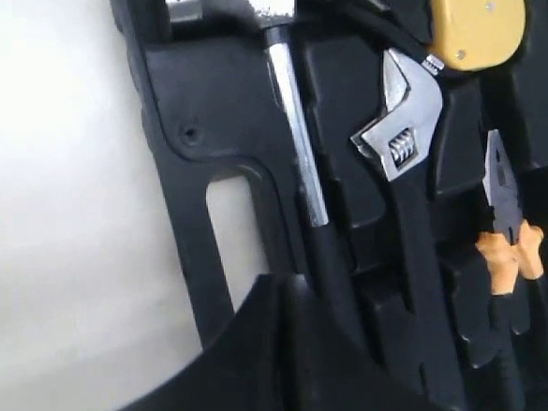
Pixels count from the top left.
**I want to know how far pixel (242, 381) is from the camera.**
0.069 m.

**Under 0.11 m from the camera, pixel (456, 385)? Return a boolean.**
False

